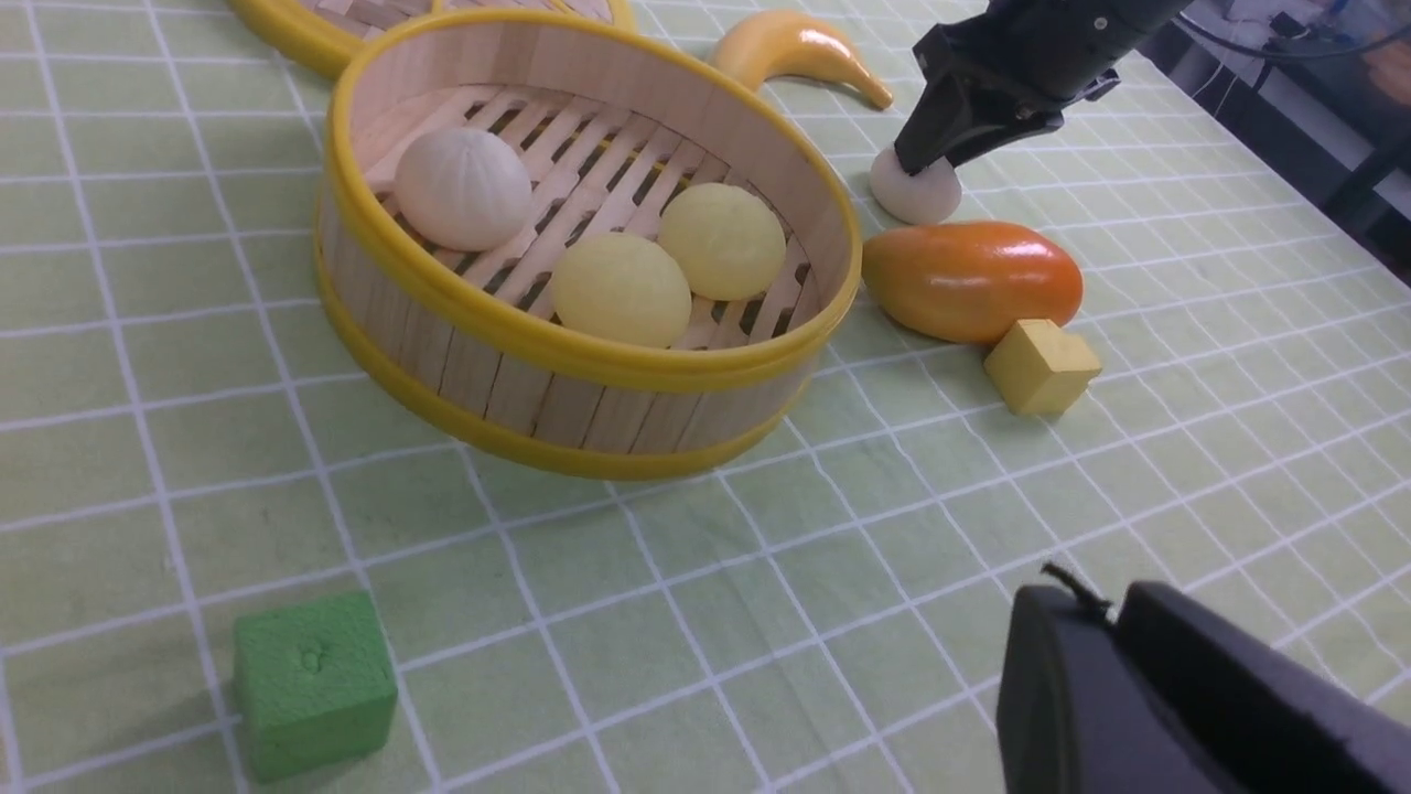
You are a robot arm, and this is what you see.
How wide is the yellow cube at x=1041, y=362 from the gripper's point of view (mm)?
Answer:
50
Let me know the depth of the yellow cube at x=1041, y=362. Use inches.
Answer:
19
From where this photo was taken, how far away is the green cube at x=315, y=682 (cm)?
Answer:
26
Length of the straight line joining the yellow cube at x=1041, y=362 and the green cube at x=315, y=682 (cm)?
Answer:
36
